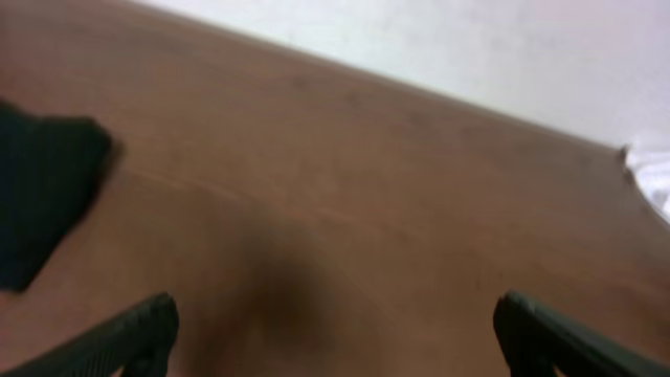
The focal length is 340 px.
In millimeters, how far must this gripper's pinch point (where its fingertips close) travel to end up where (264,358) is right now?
198

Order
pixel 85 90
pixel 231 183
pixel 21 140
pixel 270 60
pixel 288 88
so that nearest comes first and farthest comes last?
pixel 21 140, pixel 231 183, pixel 85 90, pixel 288 88, pixel 270 60

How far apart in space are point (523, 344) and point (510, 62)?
23.52 inches

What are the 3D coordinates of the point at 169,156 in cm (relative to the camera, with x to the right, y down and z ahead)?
(-18.0, -3.5, 36.1)

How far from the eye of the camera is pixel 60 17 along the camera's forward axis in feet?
1.53

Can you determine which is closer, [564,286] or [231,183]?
[231,183]

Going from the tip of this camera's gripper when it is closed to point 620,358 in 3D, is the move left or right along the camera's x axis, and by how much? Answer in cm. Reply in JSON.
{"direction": "right", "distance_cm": 5.0}

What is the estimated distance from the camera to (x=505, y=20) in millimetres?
520

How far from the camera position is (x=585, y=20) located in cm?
51.3

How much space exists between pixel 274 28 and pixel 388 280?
0.44 meters

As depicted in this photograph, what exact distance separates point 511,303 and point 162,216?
30.6cm

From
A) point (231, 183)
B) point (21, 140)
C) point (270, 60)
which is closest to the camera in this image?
point (21, 140)

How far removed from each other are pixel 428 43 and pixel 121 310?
0.54 metres

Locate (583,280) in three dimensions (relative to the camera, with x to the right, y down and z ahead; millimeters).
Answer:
(303, 112, 415)

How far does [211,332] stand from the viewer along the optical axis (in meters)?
0.26

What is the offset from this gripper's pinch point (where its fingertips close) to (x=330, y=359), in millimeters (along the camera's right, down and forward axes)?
(-5, 103, 177)

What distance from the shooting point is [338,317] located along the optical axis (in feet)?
0.97

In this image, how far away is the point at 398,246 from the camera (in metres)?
0.37

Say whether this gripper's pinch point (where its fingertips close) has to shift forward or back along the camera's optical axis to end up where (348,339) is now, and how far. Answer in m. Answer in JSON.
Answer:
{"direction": "forward", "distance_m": 0.192}

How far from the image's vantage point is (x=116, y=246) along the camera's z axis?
0.28 m

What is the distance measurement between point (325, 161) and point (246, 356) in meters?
0.24

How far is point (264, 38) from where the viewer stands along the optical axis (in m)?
0.57

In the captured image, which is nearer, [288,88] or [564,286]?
[564,286]

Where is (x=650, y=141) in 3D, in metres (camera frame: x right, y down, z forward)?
(0.621, -0.094, 0.669)

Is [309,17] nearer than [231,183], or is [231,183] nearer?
[231,183]

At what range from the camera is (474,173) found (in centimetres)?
49.6
